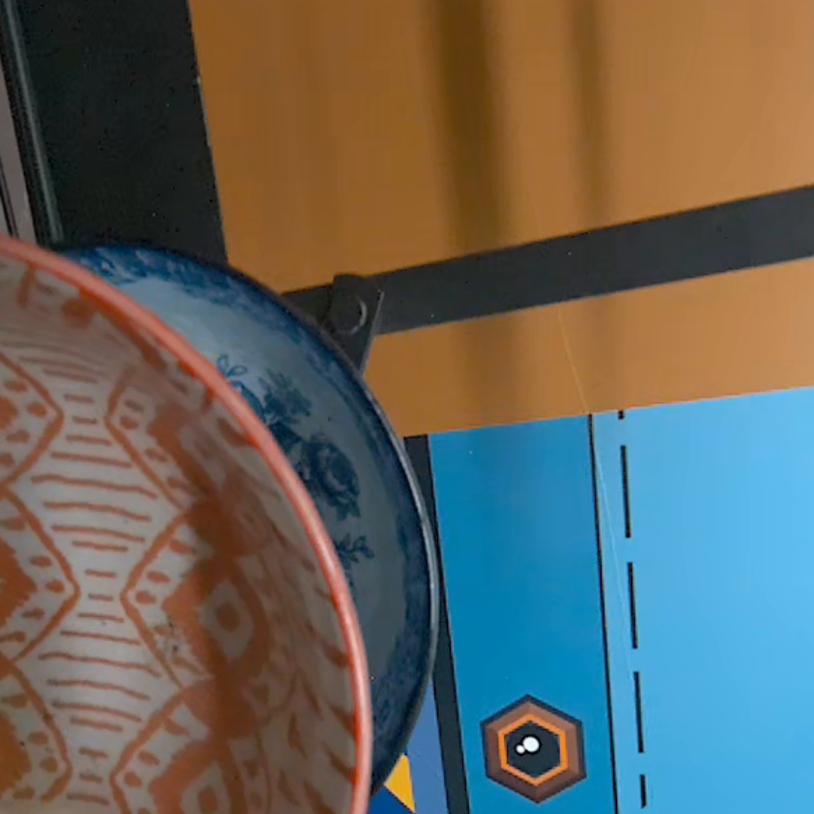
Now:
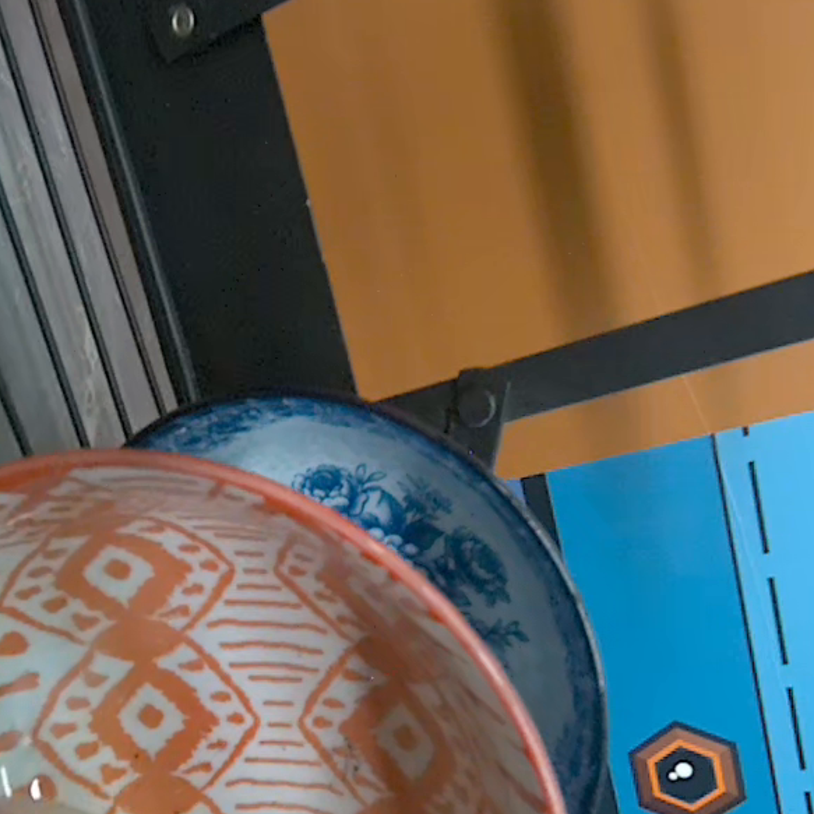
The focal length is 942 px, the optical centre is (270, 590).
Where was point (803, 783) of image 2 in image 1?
[639, 766]
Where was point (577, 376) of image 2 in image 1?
[455, 293]
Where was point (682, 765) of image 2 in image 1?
[530, 739]
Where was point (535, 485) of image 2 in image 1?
[418, 446]
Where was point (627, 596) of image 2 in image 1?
[496, 567]
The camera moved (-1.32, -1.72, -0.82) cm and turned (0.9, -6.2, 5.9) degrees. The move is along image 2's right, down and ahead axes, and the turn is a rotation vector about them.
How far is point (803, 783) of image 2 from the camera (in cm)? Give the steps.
In image 1: (639, 766)
Lens distortion: small, but non-square pixels can throw off triangulation
Estimated depth ≈ 38.9 cm
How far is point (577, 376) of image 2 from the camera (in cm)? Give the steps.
In image 1: (455, 293)
Lens distortion: small, but non-square pixels can throw off triangulation
Estimated depth ≈ 21.1 cm
